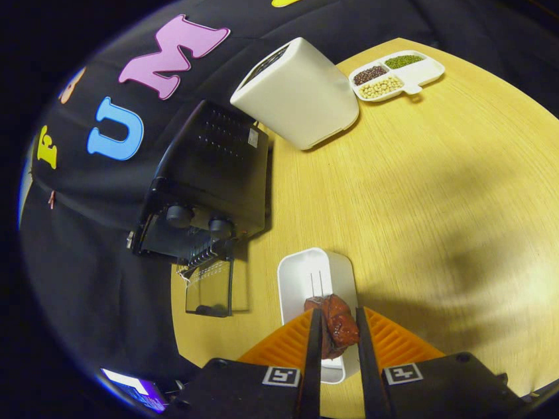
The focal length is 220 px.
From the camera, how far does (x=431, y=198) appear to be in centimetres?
18.0

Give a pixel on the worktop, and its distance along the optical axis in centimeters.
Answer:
(467, 195), 15.1 centimeters

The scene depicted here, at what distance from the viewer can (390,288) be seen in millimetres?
178

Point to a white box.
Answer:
[298,91]

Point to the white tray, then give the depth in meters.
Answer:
[317, 288], 0.230 meters

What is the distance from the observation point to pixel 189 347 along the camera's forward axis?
49.0 cm

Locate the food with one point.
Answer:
[337,324]

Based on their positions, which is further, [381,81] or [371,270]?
[381,81]

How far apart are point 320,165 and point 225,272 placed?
0.281 metres

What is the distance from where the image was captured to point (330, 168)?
0.302m

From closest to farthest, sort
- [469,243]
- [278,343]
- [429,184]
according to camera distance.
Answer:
[278,343] → [469,243] → [429,184]

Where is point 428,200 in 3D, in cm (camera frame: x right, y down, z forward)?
(14.8, -1.3, 18.2)

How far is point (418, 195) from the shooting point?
192 mm

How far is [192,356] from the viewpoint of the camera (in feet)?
1.542

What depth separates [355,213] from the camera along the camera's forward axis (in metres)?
0.243

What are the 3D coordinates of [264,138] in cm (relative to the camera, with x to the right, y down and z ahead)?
(-3.7, -16.1, 41.7)

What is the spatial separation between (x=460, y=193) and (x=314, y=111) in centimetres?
21.4

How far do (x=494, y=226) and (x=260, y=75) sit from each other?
0.315 m

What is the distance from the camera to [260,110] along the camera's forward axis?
0.262 m

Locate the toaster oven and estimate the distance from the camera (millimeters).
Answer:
(209, 181), 286 millimeters

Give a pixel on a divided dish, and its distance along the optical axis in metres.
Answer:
(397,74), 0.249 metres

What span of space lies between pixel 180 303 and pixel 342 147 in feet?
2.283

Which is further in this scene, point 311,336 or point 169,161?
point 169,161
